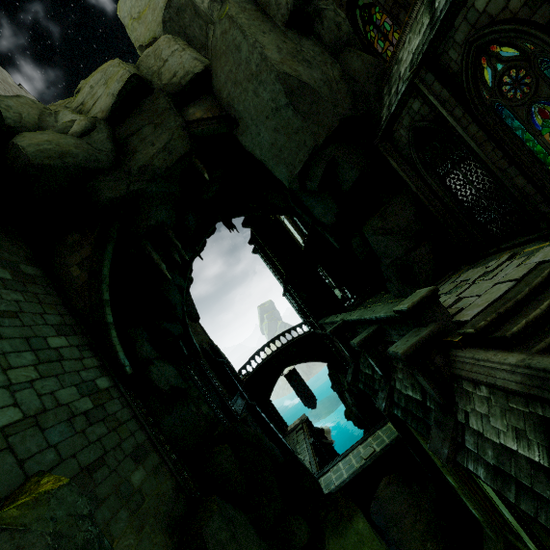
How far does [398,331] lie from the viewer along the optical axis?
9.58m

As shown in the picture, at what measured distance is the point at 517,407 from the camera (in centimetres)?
489

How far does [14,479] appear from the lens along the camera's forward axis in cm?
615

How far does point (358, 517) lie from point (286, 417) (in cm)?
6485

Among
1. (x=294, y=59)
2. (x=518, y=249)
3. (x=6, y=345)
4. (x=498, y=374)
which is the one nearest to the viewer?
(x=498, y=374)

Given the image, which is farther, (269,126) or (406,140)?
(269,126)

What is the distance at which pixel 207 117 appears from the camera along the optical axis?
43.1 ft

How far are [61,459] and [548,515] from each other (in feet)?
31.1

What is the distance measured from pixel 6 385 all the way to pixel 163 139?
10.0 m

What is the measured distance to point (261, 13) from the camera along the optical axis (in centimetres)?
1167

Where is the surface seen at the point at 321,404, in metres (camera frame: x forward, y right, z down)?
(69.19, 10.55, 29.27)

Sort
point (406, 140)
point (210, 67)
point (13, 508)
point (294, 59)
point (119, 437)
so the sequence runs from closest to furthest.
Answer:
point (13, 508), point (119, 437), point (406, 140), point (294, 59), point (210, 67)

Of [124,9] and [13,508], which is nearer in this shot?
[13,508]

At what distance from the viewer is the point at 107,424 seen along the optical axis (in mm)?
9473

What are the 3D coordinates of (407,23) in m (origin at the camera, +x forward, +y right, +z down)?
(9.32, 4.03, -7.59)

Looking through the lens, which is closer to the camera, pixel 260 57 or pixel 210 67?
pixel 260 57

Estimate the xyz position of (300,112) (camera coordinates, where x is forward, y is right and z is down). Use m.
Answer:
(11.53, 0.95, -6.05)

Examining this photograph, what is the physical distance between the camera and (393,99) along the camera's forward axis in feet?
33.6

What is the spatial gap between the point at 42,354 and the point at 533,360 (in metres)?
11.6

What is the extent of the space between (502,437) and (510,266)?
4.65 metres

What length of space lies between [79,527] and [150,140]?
1259 cm

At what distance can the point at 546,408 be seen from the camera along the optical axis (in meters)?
4.35

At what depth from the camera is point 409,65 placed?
8997 mm
